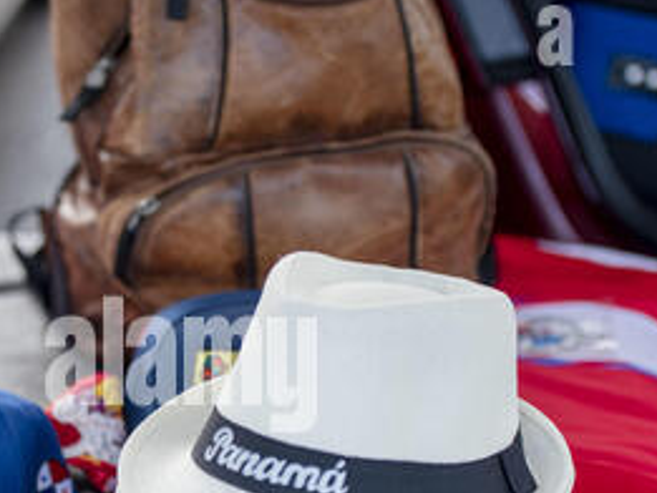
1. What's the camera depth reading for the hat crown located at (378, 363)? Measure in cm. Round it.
97
